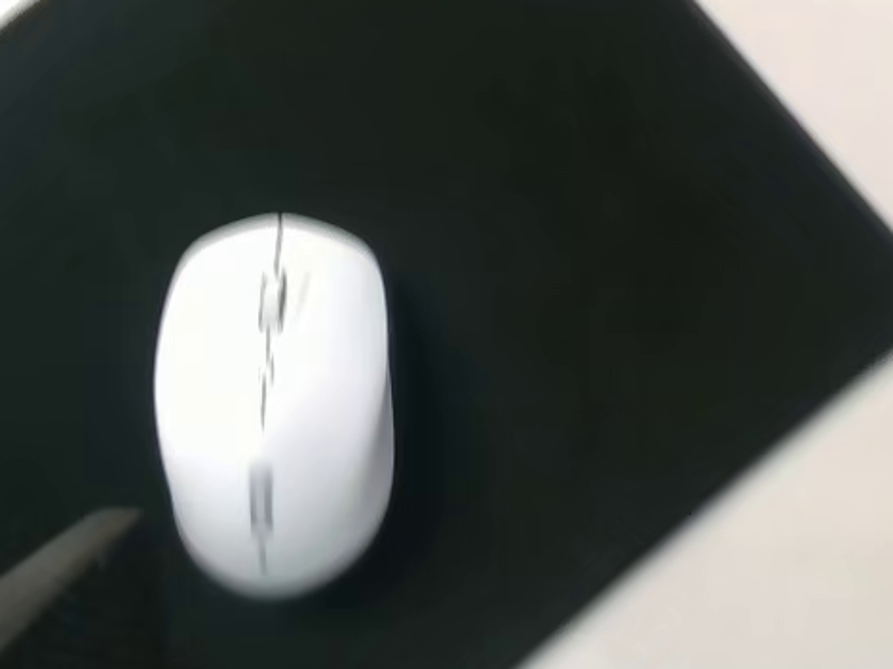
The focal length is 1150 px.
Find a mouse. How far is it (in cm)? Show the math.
Position in the image: (276, 403)
Opposite edges: (154, 413), (391, 401)
Size in pixels = √((391 - 154)² + (413 - 401)²) = 237 px
Actual size ≈ 6.2 cm
Depth = focal length × actual size / size in pixels = 1150 × 6.2 / 237 = 30.1 cm
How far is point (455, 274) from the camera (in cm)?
35.9
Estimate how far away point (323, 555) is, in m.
0.315
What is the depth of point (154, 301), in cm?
35.0
